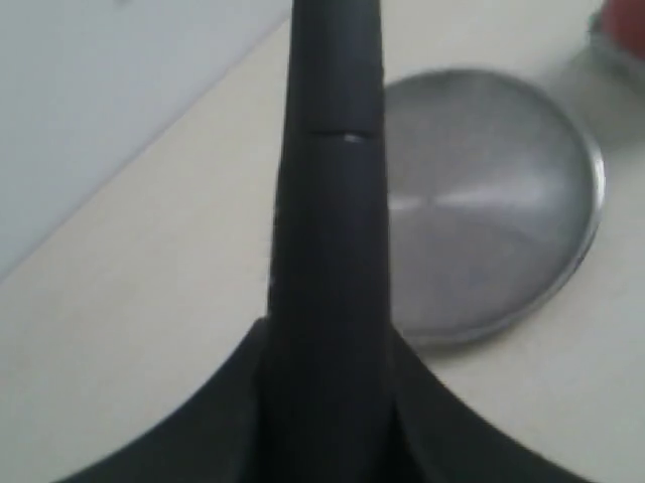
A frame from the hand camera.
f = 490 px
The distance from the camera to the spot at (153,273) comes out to 444 millimetres.
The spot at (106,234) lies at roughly 500 millimetres from the camera.
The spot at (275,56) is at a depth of 482 millimetres.
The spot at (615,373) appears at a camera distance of 251 millimetres.
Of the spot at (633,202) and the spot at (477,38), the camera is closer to the spot at (633,202).
